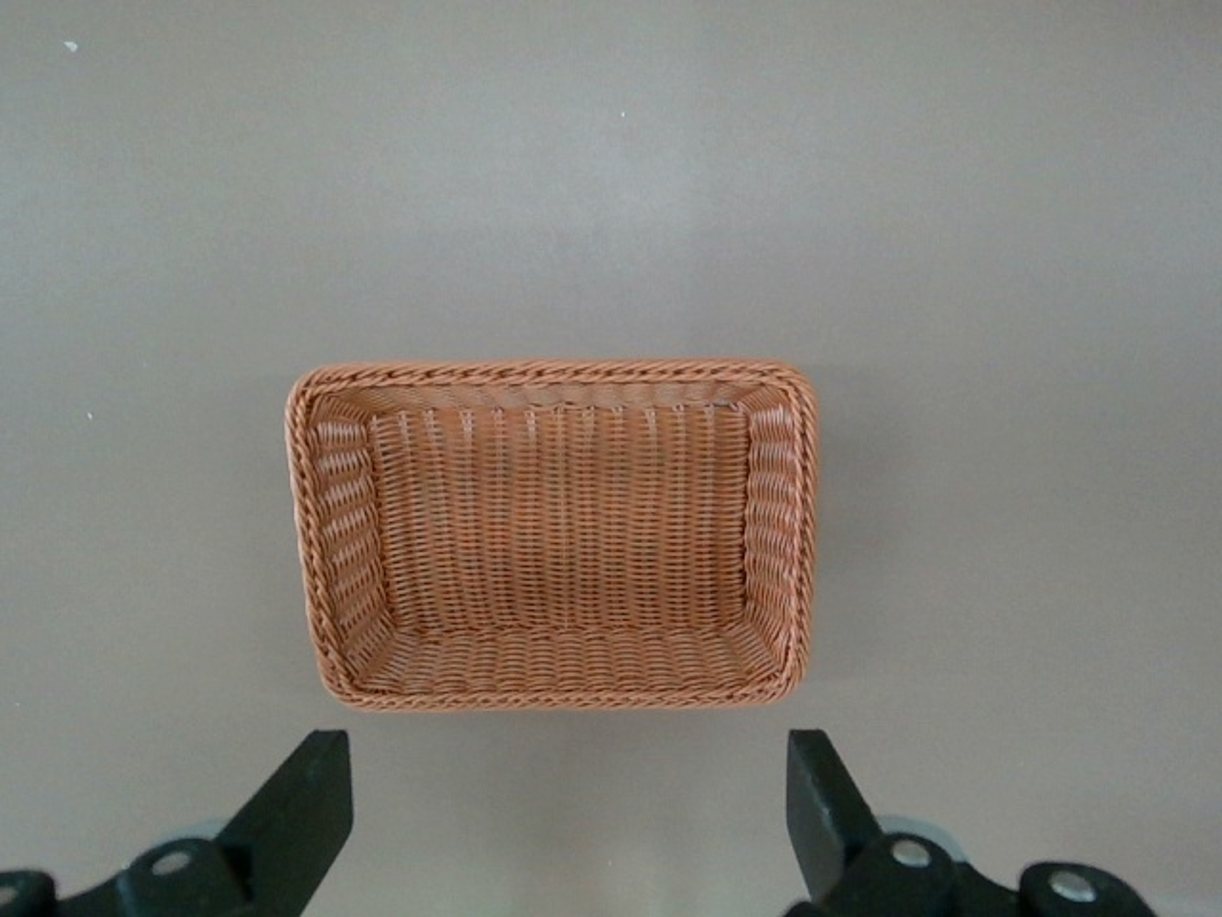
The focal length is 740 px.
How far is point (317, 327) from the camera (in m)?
0.52
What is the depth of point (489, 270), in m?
0.51
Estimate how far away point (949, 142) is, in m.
0.50
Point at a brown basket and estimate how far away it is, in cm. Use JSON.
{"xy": [537, 533], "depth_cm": 55.0}
